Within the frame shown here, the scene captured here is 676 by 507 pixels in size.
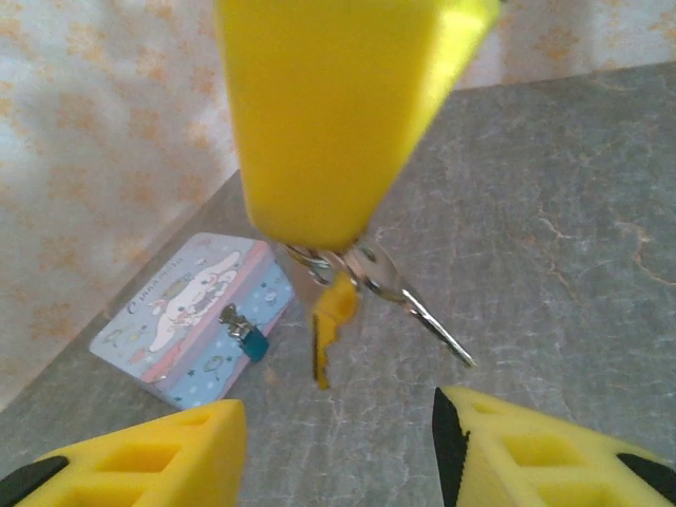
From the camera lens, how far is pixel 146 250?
0.658 meters

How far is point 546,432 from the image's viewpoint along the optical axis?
70 mm

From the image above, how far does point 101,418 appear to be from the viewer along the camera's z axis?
0.439 m

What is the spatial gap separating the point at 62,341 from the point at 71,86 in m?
0.348

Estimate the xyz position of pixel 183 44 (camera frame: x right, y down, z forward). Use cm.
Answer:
(-24.5, -34.3, 67.4)

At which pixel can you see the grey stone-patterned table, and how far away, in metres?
(560, 212), 0.415 metres

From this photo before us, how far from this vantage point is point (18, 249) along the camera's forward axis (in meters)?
0.522

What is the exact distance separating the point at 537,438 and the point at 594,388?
27.0 centimetres

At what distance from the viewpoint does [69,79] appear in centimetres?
54.9

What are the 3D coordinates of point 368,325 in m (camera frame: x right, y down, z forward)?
(0.034, 0.069, 0.401)

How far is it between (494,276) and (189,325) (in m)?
0.287

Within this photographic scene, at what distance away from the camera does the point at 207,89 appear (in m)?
0.721

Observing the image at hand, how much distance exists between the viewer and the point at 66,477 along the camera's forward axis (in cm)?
6.0

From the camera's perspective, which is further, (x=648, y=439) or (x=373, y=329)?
(x=373, y=329)

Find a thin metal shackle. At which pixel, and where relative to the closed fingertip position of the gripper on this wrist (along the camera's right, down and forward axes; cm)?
(250, 339), offset (-8.2, 5.0, 31.8)

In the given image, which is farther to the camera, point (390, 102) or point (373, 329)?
point (373, 329)

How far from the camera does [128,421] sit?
1.387ft

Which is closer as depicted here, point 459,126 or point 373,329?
point 373,329

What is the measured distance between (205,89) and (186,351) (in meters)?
0.524
